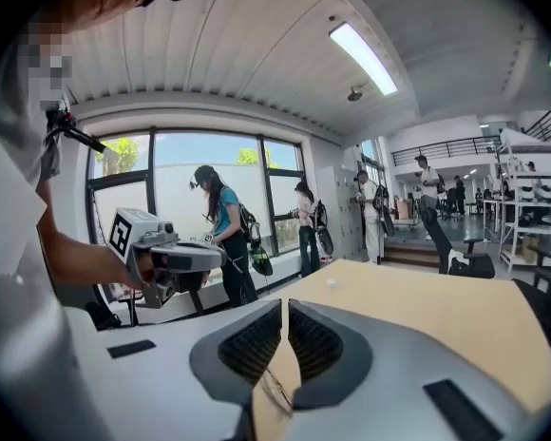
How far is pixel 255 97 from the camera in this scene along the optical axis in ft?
5.354

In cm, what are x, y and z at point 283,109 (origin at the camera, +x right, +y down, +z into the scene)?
(10.1, -168.5, 188.9)

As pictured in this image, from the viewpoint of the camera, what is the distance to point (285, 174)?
2.381 meters

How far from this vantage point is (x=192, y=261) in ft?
0.592

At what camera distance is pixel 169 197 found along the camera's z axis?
5.044ft

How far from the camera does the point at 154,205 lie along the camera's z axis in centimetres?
144.7

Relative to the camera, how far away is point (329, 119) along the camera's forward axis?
80.59 inches

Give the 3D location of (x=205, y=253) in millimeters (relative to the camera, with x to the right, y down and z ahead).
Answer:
(-98, 45, 187)

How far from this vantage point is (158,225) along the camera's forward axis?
21.0 centimetres

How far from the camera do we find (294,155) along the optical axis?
247.9 cm

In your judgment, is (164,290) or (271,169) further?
(271,169)

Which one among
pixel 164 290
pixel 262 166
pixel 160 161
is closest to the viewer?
pixel 164 290

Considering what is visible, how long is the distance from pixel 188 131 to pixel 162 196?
3.024 feet

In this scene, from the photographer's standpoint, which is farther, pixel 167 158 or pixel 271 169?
pixel 271 169

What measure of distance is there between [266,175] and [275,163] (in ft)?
0.949

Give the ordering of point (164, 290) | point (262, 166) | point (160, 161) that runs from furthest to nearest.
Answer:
point (262, 166), point (160, 161), point (164, 290)

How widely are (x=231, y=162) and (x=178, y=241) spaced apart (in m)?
1.956

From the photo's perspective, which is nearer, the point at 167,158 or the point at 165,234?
the point at 165,234

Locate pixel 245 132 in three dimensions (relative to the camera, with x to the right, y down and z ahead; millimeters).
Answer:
(-467, -1342, 2003)

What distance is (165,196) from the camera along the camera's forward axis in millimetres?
1511

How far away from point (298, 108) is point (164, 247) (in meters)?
2.453

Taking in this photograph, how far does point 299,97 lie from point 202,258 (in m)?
2.294

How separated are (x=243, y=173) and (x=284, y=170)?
0.721m
